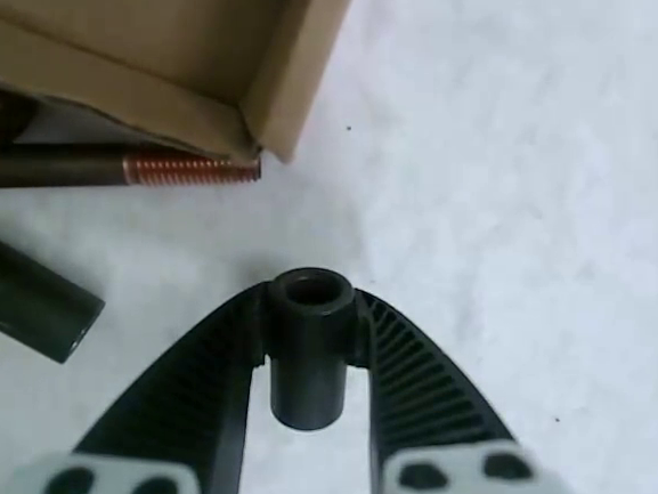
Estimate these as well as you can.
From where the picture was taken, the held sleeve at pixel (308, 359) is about twelve centimetres away.
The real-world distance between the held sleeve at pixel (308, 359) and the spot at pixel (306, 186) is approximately four centimetres.
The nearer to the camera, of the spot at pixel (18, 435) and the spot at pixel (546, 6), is the spot at pixel (546, 6).
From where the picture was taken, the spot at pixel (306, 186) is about thirteen centimetres away.
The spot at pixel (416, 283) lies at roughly fourteen centimetres from the camera.
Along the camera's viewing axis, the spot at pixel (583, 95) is thirteen centimetres out.
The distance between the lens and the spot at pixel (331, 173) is thirteen centimetres.
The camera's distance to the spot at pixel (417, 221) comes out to fourteen centimetres.
